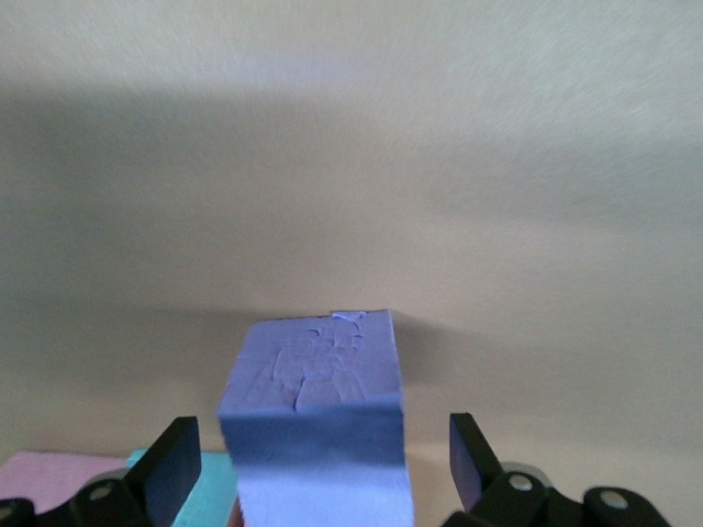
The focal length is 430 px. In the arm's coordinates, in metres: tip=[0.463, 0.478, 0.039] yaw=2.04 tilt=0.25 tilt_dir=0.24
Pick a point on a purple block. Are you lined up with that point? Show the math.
Purple block: pixel (317, 422)
Going straight down, the gripper lands at: (326, 419)
Offset right in the picture: about 0.000 m
Offset up in the picture: about 0.017 m
Picture right, in the arm's axes = (cos(yaw), sin(yaw)) = (cos(2.04), sin(2.04)) = (-0.452, 0.892)
Picture up, in the arm's axes = (-sin(yaw), cos(yaw)) = (-0.892, -0.452)
Move = offset right * picture right + offset up * picture up = 0.000 * (-0.452, 0.892) + 0.017 * (-0.892, -0.452) = (-0.015, -0.008) m
Goal = tip + move = (0.463, 0.478) + (-0.015, -0.008) = (0.448, 0.470) m
Distance to move = sqrt((-0.015)^2 + (-0.008)^2) = 0.017 m
Lined up (within 0.02 m)? 0.017 < 0.02, so yes
